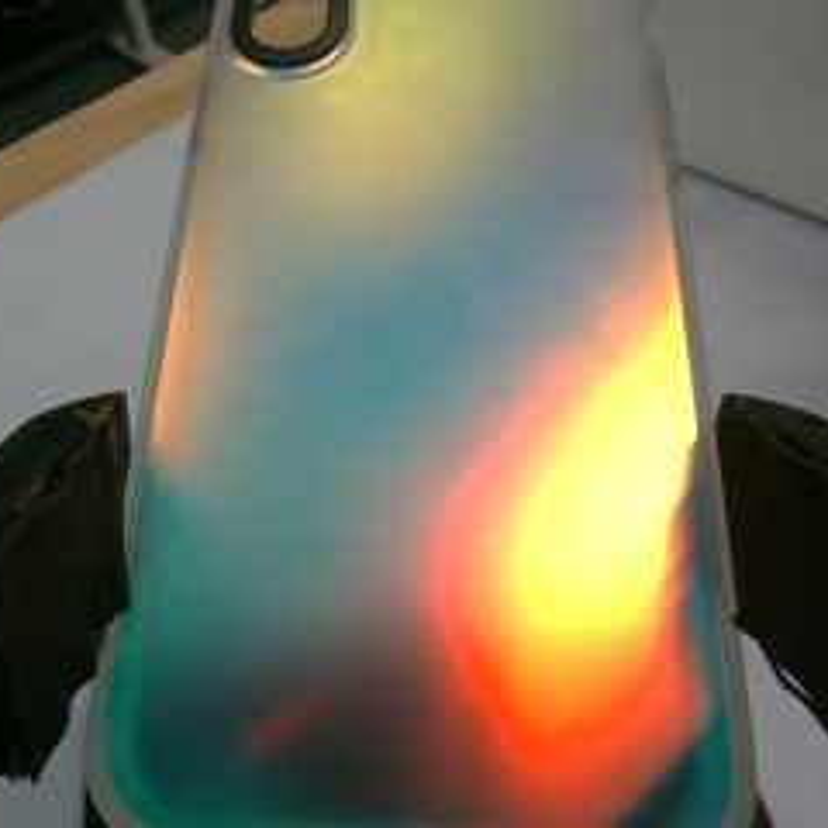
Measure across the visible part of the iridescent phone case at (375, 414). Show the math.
Actual span: about 7.5 cm
Edges: (143, 414), (698, 414)
Span in pixels = 698 - 143 = 555 px
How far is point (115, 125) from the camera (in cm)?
44.5
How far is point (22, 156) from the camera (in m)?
0.43
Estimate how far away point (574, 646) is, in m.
0.09
